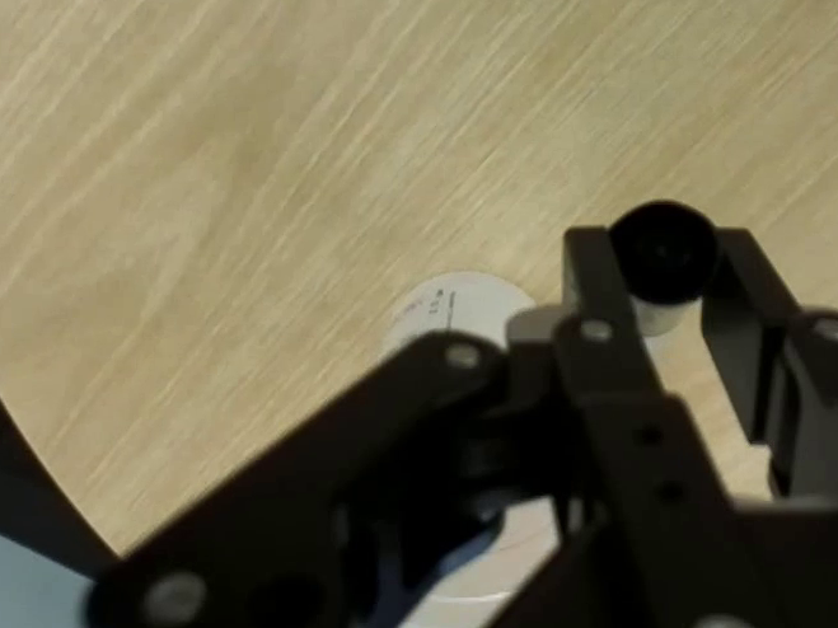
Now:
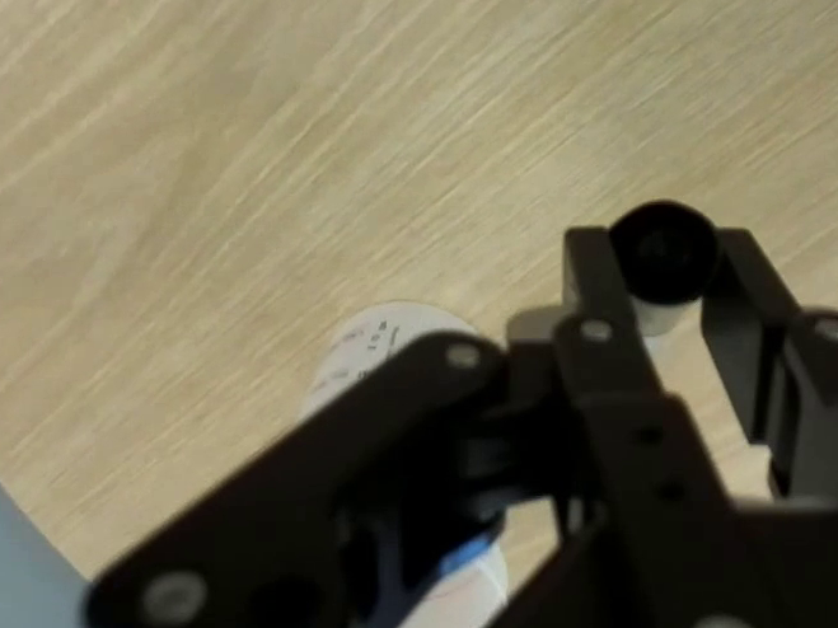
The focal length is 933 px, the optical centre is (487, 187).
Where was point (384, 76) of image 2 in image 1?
[417, 51]
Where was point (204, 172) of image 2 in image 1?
[257, 166]
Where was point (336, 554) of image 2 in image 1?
on the gripper
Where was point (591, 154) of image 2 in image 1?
[616, 103]
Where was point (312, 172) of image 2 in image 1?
[358, 153]
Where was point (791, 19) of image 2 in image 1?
out of view
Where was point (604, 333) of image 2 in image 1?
on the gripper
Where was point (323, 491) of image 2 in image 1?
on the gripper
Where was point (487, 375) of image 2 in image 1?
on the gripper
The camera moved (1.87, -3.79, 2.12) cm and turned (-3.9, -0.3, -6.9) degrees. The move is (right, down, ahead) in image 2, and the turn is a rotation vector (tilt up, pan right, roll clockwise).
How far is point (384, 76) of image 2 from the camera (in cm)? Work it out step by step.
Same point in image 1: (417, 51)
Lens distortion: small
With the camera's turn undone = (417, 51) rotated by (3.9, 0.3, 6.9) degrees = (442, -22)
Parallax in y = -22 - 76 = -98 px
Pixels from centre = -22 - 187 = -209 px
Depth = (focal length * move down - pixels from centre * move ahead) / parallax = (933 * (-3.79) - (-209) * 2.12) / (-98) = (-3536.07 - (-443.08)) / (-98) = -3092.99 / (-98) = 31.6 cm
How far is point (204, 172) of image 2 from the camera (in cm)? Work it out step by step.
Same point in image 1: (257, 166)
Lens distortion: small
With the camera's turn undone = (257, 166) rotated by (3.9, 0.3, 6.9) degrees = (269, 75)
Parallax in y = 75 - 172 = -97 px
Pixels from centre = 75 - 187 = -112 px
Depth = (focal length * move down - pixels from centre * move ahead) / parallax = (933 * (-3.79) - (-112) * 2.12) / (-97) = (-3536.07 - (-237.44)) / (-97) = -3298.63 / (-97) = 34.0 cm
